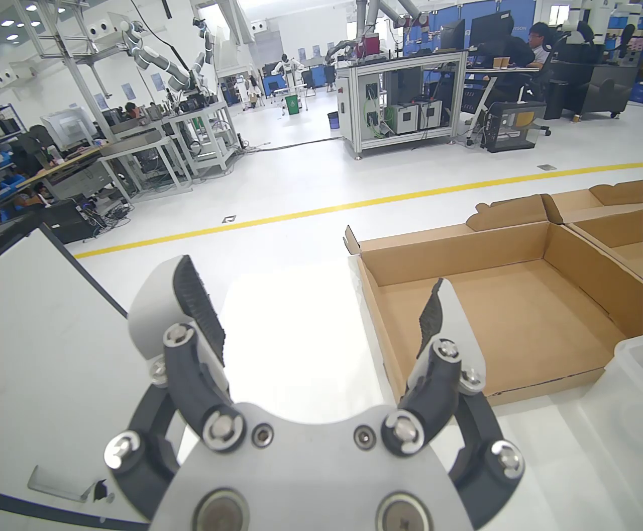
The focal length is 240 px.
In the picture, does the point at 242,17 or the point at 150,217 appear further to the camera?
the point at 242,17

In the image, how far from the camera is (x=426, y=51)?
254.3 centimetres

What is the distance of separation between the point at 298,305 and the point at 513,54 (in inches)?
142.99

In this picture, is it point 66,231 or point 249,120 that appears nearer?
point 66,231

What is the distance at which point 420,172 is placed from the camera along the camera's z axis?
7.583ft

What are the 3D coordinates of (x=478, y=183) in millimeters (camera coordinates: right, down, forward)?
(1420, -733, 1998)

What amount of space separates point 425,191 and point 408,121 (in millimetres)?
1158

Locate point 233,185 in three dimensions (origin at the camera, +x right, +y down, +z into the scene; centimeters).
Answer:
(-98.9, -103.1, 295.3)

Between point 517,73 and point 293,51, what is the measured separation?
487.7 centimetres

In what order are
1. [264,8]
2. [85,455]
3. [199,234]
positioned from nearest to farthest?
1. [85,455]
2. [199,234]
3. [264,8]

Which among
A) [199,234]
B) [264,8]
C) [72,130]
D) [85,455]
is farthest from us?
[264,8]

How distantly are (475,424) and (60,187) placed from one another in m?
4.005

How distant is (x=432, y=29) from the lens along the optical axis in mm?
2562

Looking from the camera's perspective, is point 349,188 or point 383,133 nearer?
point 349,188

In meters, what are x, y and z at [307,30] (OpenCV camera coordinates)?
(-0.119, -5.108, 4.867)

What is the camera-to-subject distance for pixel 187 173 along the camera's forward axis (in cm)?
326.4

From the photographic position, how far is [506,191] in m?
1.833

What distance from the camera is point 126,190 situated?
11.048 ft

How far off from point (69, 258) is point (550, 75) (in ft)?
13.540

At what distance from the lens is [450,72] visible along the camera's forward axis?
2.554m

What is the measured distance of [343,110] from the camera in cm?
284.5

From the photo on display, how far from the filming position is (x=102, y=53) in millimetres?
2965

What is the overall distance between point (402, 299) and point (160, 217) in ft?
9.788
